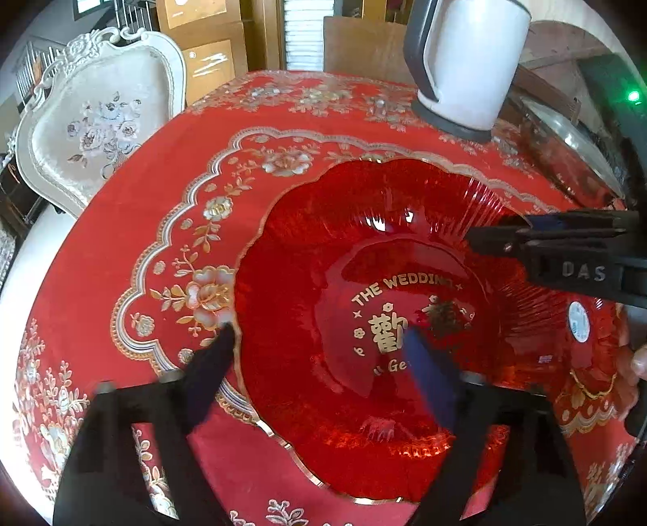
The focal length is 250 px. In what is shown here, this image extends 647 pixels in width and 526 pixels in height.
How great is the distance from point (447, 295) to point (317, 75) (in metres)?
0.468

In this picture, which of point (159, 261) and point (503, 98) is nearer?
point (159, 261)

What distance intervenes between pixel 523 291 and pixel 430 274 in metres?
0.070

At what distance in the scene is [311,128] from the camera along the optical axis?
0.259m

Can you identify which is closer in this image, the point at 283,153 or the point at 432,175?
the point at 432,175

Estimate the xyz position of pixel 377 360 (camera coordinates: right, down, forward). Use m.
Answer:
(0.033, 0.054, 0.133)

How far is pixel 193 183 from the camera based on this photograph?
211 mm

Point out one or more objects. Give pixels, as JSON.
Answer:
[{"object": "red glass plate", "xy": [324, 259]}, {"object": "glass-lidded pan", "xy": [574, 142]}, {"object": "white electric kettle", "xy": [465, 61]}, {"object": "white ornate chair", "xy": [101, 121]}]

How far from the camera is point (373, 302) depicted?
15.1 cm

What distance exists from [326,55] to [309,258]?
83.9cm

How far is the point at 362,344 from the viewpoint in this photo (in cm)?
13.8

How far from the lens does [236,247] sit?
17.2 cm

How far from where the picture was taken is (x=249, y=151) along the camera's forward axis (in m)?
0.235

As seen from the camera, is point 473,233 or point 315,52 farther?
point 315,52

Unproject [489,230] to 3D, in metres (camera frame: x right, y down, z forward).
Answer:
(0.100, -0.020, 0.123)

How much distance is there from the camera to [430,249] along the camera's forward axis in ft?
0.550

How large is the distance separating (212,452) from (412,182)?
21.6 centimetres

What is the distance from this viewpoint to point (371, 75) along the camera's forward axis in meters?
0.644
